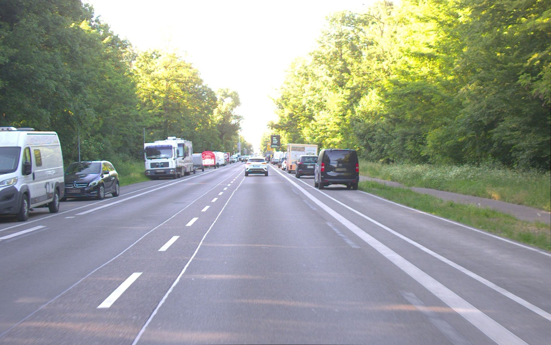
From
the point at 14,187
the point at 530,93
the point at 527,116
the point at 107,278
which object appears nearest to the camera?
the point at 107,278

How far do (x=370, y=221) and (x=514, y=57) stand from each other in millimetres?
12484

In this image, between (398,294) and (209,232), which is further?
(209,232)

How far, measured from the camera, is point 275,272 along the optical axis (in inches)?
506

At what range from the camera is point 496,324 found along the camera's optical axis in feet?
29.8

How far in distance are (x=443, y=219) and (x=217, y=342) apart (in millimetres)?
16778

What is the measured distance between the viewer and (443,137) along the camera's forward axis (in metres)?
51.8

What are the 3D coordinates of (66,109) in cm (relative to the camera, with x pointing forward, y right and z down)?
(5861, -1237, -353)

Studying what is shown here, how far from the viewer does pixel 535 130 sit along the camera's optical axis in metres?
36.0

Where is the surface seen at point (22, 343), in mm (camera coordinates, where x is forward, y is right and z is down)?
(8148, -2080, 1434)

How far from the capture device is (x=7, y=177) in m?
25.5

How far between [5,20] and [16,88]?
3968 millimetres

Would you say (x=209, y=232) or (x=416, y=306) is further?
(x=209, y=232)

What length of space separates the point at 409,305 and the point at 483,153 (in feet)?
133

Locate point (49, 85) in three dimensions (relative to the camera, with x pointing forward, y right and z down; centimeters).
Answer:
(4711, -1072, -397)

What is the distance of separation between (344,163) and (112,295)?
1391 inches

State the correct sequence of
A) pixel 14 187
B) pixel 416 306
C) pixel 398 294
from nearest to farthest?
pixel 416 306 < pixel 398 294 < pixel 14 187

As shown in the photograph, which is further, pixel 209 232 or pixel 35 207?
pixel 35 207

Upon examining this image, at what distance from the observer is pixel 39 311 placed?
9.74 metres

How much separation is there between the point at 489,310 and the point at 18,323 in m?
4.58

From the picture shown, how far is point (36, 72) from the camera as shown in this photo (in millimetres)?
46907

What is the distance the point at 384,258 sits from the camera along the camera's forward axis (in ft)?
48.8

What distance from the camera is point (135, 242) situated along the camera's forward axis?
17.7m
